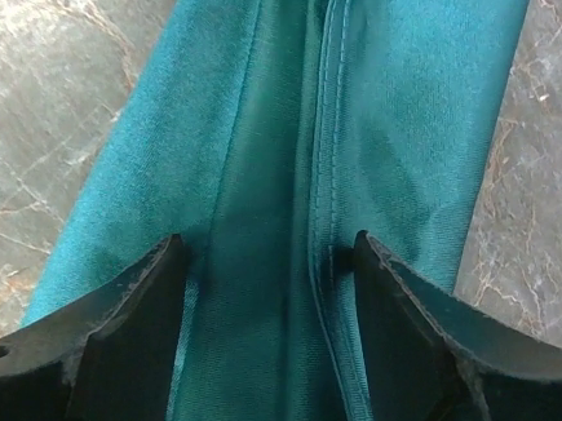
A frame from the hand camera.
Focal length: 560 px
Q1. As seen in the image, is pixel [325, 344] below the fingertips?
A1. Yes.

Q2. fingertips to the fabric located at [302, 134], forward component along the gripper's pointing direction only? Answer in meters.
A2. Roughly 0.025 meters.

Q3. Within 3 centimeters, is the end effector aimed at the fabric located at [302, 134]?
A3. Yes.

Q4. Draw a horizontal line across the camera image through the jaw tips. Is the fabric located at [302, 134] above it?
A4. Yes.

